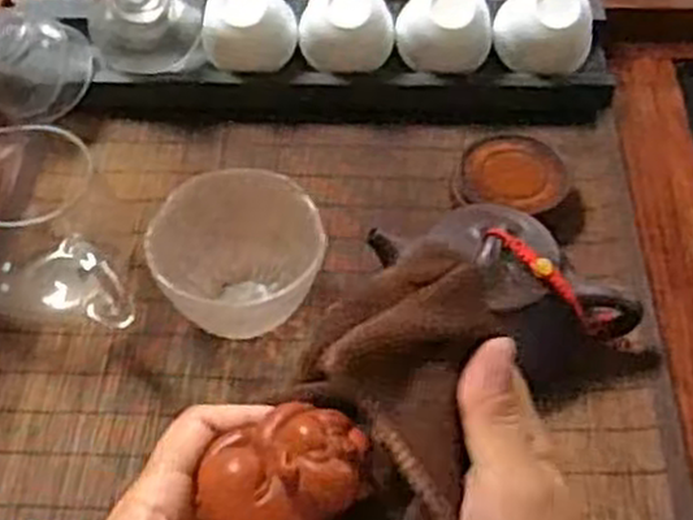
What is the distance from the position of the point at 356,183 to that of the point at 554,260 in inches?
6.21

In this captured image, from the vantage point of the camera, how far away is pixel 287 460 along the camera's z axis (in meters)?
0.349

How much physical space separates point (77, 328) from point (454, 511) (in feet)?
0.863

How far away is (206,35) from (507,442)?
0.364m

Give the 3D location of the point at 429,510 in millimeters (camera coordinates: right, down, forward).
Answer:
(29, 90, 345)

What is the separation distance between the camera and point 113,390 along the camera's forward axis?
19.62 inches

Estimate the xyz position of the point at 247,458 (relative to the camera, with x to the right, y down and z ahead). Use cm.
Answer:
(-3.8, 7.6, 36.3)

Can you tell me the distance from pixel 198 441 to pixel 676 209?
0.340 metres

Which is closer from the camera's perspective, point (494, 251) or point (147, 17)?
point (494, 251)

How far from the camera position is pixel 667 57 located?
66.1 cm

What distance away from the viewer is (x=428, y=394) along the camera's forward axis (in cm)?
35.4

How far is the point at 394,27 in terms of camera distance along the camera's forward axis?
2.049 feet

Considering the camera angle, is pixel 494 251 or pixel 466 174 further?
pixel 466 174

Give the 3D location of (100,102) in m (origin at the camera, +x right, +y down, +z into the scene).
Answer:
(-0.162, -0.104, 0.610)

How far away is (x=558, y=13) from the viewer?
577 mm

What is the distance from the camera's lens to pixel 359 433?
1.185 feet

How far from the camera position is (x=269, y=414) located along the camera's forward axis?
1.216ft

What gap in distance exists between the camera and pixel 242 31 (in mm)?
589

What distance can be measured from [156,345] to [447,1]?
0.893ft

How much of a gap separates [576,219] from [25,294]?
1.070 feet
